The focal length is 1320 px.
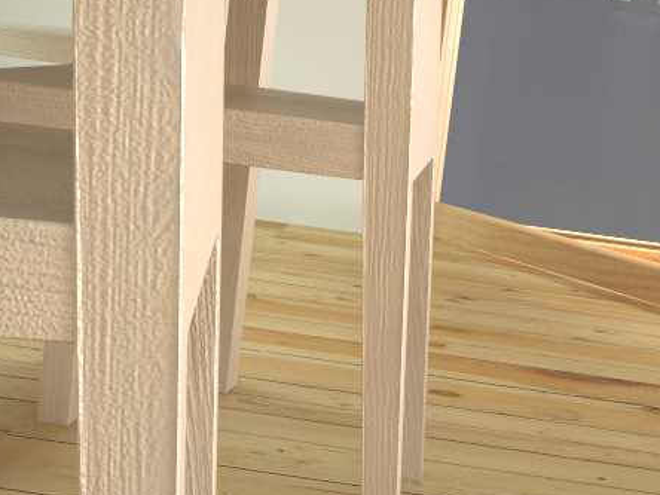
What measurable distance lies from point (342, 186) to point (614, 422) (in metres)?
1.51

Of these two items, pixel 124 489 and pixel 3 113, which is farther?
pixel 3 113

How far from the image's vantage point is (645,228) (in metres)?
2.77

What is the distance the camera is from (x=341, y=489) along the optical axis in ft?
5.00

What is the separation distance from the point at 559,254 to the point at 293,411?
130 centimetres

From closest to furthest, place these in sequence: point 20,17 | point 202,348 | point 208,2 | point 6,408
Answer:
point 208,2, point 202,348, point 6,408, point 20,17

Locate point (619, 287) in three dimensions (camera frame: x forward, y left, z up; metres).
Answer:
(2.82, -0.63, -0.09)

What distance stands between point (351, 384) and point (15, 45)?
3.00 feet

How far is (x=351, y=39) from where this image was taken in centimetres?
324

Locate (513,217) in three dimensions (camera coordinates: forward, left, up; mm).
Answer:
(3092, -434, 70)

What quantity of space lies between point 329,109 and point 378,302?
9.3 inches

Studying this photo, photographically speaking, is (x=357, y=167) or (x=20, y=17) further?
(x=20, y=17)

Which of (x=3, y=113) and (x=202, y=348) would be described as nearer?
(x=202, y=348)

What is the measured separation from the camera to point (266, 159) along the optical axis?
3.98 ft

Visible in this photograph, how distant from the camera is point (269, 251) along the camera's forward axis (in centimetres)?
292

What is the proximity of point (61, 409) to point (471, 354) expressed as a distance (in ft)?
2.60

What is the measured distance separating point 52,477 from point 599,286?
1654 millimetres

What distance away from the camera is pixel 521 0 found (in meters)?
3.06

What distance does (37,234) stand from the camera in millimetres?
547

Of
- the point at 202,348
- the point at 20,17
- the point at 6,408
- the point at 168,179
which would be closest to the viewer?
the point at 168,179

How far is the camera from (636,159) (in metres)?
2.79

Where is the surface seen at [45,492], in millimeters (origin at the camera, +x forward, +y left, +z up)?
(1432, 297, -257)

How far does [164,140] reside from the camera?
0.54m
